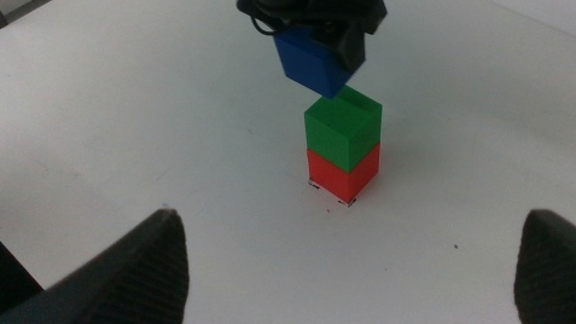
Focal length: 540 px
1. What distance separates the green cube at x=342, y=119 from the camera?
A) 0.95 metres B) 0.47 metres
B
